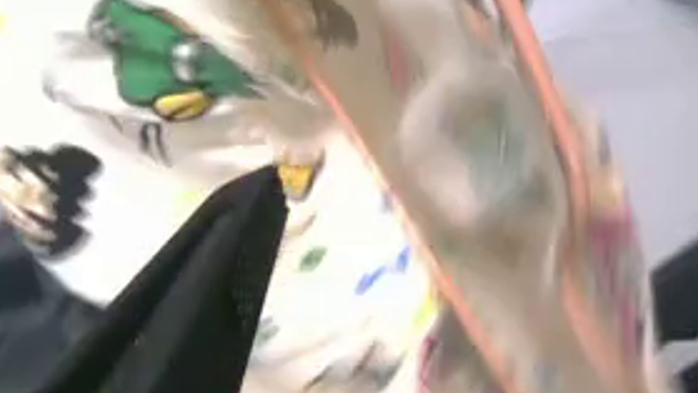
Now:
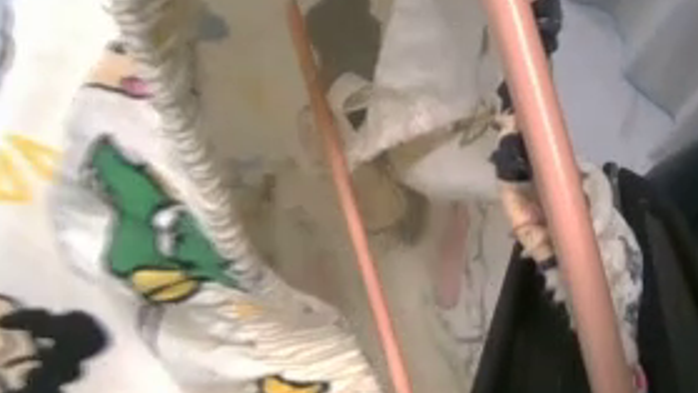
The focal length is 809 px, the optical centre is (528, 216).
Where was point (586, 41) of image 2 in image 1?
[682, 32]
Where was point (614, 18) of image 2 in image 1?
out of view
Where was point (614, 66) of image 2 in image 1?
out of view
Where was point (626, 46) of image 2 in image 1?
out of view
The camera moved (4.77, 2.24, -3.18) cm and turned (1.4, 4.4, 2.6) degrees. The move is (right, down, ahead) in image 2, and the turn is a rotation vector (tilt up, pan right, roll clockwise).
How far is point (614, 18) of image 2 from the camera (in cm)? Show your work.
Same point in image 1: out of view, so can't triangulate
Depth ~ 167.9 cm
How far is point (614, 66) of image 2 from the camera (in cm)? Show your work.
Same point in image 1: out of view, so can't triangulate
Depth ~ 163.3 cm
